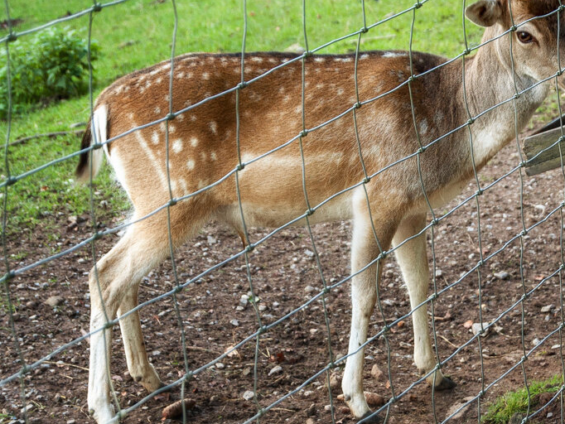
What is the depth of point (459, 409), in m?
3.670
